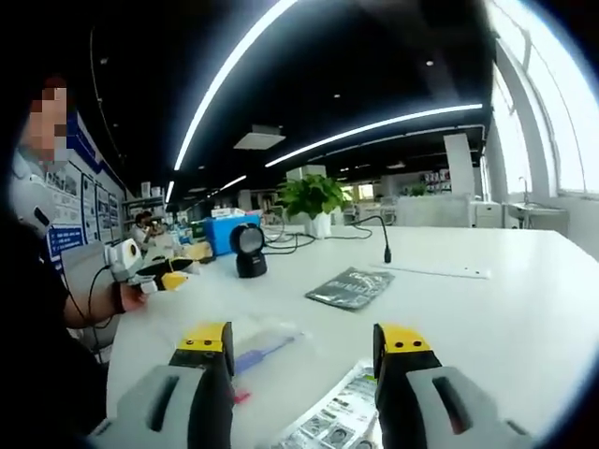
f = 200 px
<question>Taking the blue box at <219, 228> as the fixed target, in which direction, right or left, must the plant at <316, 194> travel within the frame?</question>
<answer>left</answer>
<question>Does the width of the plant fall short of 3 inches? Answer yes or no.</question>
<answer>no</answer>
